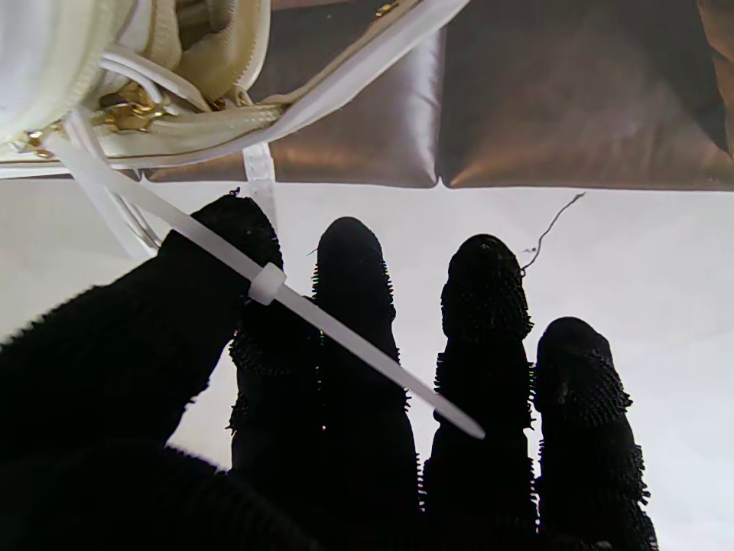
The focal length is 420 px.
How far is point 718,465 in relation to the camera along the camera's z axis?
42.9cm

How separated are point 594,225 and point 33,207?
76.9cm

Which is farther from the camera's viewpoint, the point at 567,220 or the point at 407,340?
the point at 407,340

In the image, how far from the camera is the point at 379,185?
473mm

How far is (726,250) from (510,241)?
0.20 m

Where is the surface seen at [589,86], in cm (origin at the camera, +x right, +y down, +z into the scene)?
(21.2, -17.9, 39.2)

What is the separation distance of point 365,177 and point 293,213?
0.10 metres

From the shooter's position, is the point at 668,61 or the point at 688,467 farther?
the point at 688,467

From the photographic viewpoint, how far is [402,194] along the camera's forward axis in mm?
468

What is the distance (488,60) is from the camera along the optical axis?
414mm

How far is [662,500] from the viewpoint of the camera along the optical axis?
0.46m

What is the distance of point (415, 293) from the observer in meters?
0.49

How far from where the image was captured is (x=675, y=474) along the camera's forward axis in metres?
0.45

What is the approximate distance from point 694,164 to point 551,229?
0.14 metres

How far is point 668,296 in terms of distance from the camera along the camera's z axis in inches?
16.17

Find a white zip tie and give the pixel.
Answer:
(337, 336)

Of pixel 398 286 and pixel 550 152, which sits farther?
pixel 398 286

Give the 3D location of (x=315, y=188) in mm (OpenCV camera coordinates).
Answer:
(-60, -101, 496)
